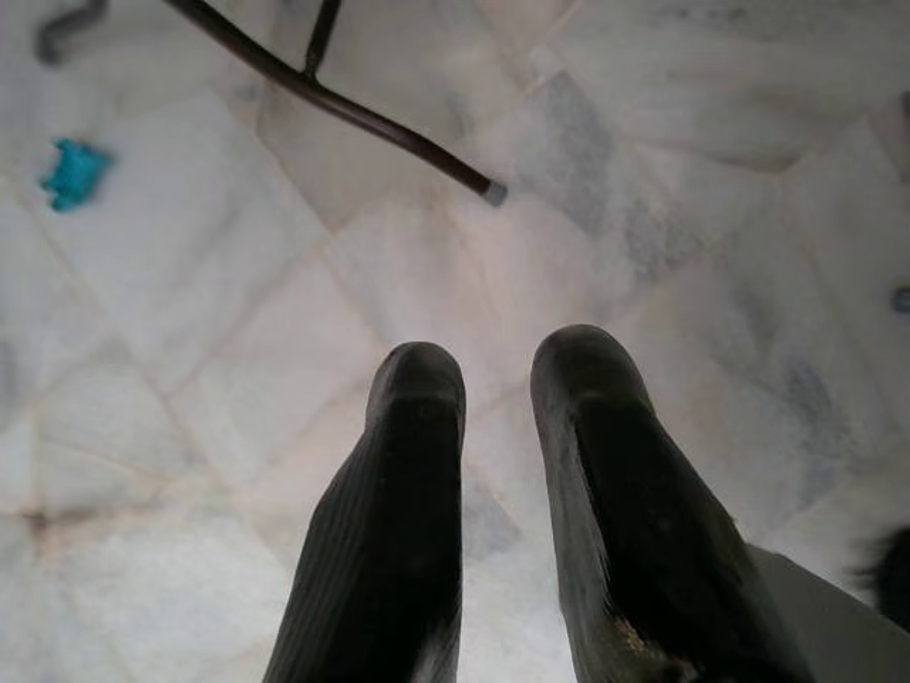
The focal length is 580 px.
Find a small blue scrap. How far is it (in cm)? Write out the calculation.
Position in the image: (70, 172)
Endpoints: (57, 211), (87, 144)
Apparent size = √((87 - 57)² + (211 - 144)²) = 73 px
True size ≈ 10.3 cm
Distance = focal length · true size / apparent size = 580 · 10.3 / 73 = 81.8 cm
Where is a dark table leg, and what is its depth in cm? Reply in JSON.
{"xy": [343, 103], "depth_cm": 55.6}
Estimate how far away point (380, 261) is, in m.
0.70
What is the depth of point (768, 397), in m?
0.64
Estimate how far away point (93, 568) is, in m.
0.72
